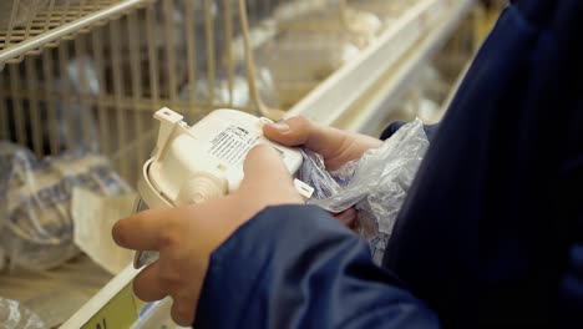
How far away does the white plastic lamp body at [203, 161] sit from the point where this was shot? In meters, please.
About 0.941 m

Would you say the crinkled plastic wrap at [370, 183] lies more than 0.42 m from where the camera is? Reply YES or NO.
YES

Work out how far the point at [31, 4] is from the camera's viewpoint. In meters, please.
About 1.045 m

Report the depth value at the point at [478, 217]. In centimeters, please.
About 83.4 cm

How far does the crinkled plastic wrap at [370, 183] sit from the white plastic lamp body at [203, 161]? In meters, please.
About 0.168 m

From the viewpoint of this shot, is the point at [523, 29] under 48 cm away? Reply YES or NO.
NO

